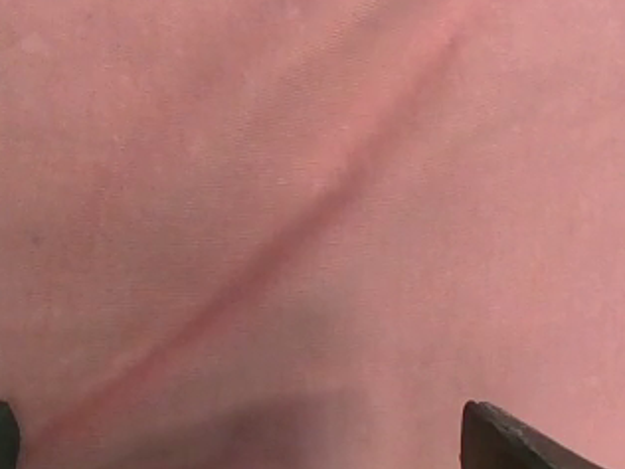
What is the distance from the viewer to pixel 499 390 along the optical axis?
201 mm

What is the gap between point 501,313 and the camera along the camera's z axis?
19.9 centimetres

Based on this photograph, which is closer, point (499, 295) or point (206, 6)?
point (206, 6)

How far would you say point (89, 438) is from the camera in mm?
154

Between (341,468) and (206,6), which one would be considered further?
(341,468)

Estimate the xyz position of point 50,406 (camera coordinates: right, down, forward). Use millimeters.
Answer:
(-53, 35, 150)

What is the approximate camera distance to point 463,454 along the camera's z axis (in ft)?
0.477

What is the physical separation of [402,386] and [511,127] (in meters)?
0.070

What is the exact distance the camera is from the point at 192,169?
0.161 m

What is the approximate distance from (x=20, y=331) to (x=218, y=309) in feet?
0.135

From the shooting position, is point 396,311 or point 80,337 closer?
point 80,337

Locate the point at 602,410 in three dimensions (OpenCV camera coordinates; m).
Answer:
(0.082, 0.050, 0.218)

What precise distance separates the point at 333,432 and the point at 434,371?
0.031 m

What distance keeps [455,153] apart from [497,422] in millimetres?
80

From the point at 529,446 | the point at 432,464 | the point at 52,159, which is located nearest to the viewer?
the point at 529,446

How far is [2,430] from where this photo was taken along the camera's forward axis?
5.40 inches

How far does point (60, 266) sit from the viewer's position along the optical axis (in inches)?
5.90

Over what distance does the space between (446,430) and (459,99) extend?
0.082 meters

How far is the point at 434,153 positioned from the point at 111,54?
0.256ft

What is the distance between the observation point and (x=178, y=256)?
161mm

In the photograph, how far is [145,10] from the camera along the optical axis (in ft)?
0.507

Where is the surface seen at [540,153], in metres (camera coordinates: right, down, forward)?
(0.058, -0.020, 0.201)

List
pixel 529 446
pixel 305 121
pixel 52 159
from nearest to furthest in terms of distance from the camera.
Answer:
1. pixel 529 446
2. pixel 52 159
3. pixel 305 121
